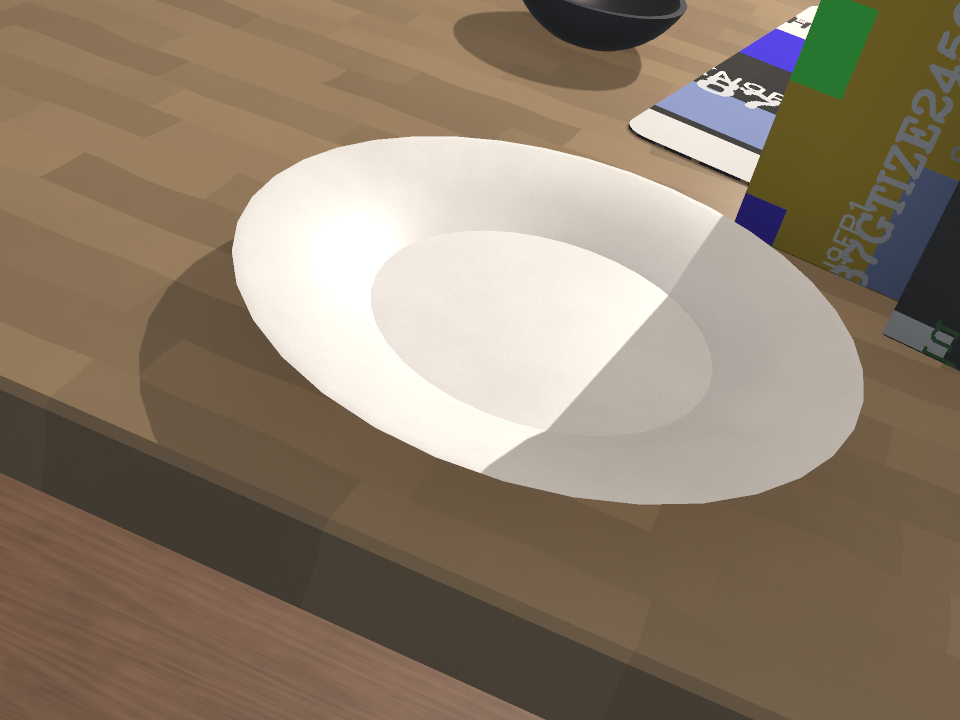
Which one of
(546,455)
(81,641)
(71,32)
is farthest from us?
(81,641)

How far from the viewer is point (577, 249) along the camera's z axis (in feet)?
1.126

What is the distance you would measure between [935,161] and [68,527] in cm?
88.8

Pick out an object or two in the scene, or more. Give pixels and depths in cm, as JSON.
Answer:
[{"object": "plate", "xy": [548, 320], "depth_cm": 30.7}]

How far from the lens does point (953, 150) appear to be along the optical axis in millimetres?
338

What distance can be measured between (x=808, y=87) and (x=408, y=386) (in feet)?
0.567

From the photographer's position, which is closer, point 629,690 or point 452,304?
point 629,690

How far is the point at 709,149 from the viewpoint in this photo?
436 millimetres

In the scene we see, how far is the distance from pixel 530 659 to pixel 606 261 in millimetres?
144

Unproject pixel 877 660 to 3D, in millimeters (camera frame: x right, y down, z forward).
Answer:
(82, 62, 236)

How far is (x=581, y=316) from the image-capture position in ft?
1.026

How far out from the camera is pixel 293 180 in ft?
1.033

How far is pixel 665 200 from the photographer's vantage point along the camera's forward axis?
358 millimetres

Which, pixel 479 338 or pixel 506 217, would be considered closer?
pixel 479 338

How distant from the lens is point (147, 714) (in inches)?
35.47

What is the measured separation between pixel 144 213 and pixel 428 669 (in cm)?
75.0

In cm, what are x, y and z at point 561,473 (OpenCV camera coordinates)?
(1.7, 2.4, 24.0)

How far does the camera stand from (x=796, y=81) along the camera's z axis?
1.155 feet
